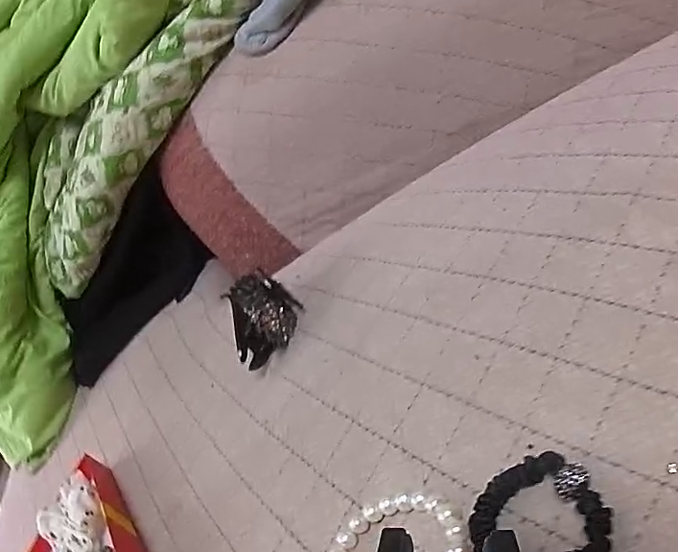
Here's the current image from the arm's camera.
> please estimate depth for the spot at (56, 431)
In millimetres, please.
Estimated at 662mm.
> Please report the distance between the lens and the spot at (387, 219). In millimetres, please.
It's roughly 456mm from the lens.
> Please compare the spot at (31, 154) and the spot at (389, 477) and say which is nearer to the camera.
The spot at (389, 477) is in front.
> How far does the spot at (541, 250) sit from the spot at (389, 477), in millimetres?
Roughly 142mm.
